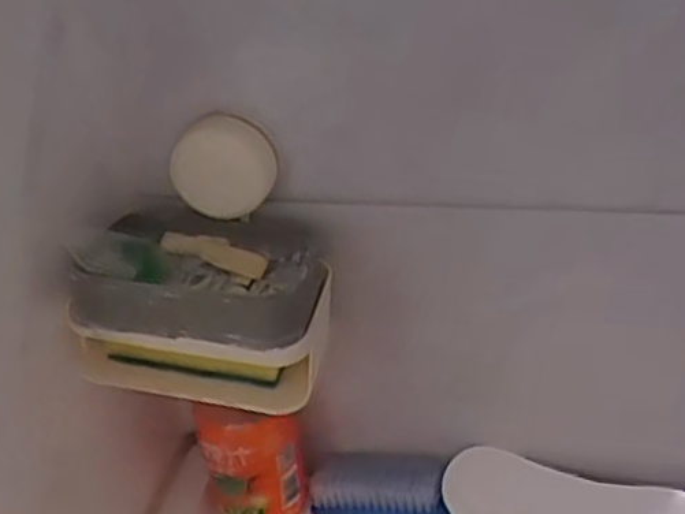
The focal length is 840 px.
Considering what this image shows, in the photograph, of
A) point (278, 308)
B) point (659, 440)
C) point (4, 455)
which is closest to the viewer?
point (278, 308)

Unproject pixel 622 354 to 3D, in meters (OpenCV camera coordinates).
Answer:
(0.171, 0.060, 0.509)

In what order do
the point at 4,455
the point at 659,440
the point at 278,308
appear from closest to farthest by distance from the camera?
the point at 278,308 < the point at 4,455 < the point at 659,440

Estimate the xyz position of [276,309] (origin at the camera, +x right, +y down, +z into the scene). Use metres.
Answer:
(-0.032, 0.026, 0.419)

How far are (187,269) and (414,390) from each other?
176mm

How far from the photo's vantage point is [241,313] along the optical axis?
41.9cm

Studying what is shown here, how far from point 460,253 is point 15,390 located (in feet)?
0.846

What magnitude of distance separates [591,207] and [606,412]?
6.26 inches

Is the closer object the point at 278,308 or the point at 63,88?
the point at 278,308

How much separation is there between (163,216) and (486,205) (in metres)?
0.187

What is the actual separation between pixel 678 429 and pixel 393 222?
0.746 feet

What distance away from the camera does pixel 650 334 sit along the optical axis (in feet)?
1.627

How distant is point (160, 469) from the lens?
23.52 inches

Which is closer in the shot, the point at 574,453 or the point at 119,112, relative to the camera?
the point at 119,112

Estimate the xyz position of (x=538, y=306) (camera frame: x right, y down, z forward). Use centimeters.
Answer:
(11.7, 3.0, 50.3)

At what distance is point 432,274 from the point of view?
50.4 centimetres

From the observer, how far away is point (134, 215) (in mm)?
495

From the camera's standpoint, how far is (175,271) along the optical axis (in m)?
0.481

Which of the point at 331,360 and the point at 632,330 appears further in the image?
the point at 331,360

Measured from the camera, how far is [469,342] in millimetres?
531

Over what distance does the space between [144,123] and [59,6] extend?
0.248 ft

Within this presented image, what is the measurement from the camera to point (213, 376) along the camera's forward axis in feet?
1.544

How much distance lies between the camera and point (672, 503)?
52.7 centimetres
